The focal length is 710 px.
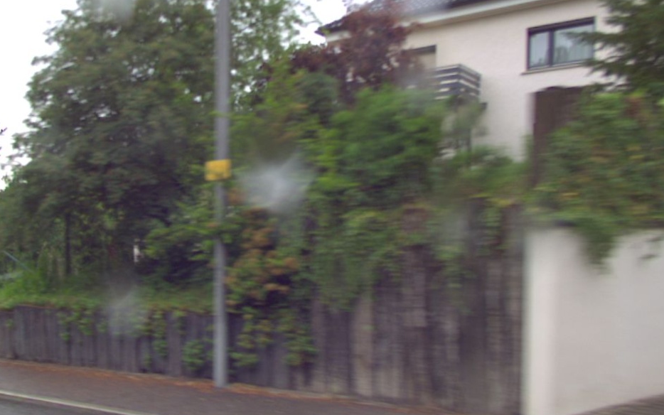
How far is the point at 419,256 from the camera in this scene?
6.82m

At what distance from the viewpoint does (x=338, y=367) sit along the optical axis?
7224mm

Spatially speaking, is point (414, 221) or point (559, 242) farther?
point (414, 221)

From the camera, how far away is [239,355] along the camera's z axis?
789 centimetres

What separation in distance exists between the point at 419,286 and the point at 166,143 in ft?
13.0

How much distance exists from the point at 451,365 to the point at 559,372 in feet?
2.90

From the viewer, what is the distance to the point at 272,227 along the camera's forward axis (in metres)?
7.52

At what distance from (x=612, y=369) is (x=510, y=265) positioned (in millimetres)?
1281

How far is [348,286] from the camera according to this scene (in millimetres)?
7183

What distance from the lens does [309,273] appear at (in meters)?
7.39

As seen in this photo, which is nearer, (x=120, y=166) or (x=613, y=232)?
(x=613, y=232)

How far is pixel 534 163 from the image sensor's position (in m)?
7.25

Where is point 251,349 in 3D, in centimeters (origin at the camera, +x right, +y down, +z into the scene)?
(-88, 151, 772)

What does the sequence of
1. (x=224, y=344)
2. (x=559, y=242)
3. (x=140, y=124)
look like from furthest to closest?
(x=140, y=124) → (x=224, y=344) → (x=559, y=242)

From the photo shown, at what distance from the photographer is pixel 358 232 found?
7103 millimetres

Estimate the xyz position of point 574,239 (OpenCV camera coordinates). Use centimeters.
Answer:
(194, 28, 634)

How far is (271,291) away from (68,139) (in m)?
3.86

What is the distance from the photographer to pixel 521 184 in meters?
6.81

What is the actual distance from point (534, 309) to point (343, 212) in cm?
201

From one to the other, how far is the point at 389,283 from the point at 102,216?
4359 mm

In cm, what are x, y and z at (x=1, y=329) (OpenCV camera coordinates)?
(-511, 183, 1025)

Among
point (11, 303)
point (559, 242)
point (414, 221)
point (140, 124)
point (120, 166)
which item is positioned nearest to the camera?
point (559, 242)
